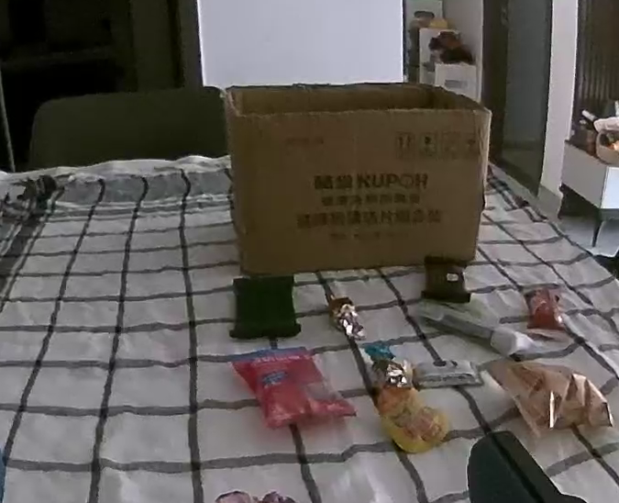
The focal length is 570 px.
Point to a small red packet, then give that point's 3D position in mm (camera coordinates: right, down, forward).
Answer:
(545,307), at (193, 43, 429)

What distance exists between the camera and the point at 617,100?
8.102ft

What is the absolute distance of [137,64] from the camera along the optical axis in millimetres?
1703

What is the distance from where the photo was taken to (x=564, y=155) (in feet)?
8.359

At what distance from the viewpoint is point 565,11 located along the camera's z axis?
241.0cm

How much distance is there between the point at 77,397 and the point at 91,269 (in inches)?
8.12

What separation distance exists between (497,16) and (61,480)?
3.785 meters

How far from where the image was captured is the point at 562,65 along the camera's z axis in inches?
100.12

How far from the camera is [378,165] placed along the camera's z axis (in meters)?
0.482

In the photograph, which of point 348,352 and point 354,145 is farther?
point 354,145

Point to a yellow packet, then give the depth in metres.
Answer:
(412,418), 0.319 metres

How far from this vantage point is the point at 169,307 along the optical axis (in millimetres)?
462

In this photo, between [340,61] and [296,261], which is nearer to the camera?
[296,261]

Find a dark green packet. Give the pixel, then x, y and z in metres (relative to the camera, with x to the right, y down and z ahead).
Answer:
(262,307), at (-0.037, 0.044, 0.449)

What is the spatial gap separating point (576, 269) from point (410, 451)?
0.313 meters

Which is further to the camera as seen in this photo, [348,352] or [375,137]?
[375,137]

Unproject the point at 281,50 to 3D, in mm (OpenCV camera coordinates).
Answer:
(-72, -583, 1563)

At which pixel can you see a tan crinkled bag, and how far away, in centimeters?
(554, 394), 30.7 centimeters

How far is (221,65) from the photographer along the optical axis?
155.9 centimetres

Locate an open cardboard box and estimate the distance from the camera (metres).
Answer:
(357, 178), 0.485 metres

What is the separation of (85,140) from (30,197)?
0.221 m

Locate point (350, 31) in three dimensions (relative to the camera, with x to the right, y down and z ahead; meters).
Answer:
(0.133, -0.640, 1.564)
